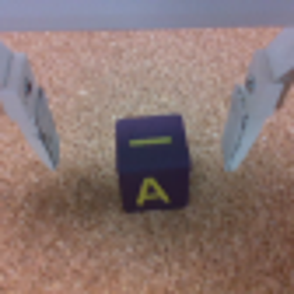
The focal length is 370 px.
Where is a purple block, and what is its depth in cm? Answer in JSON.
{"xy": [152, 162], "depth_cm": 16.8}
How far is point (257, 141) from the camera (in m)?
0.221
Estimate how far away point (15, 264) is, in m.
0.177
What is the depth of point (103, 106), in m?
0.246
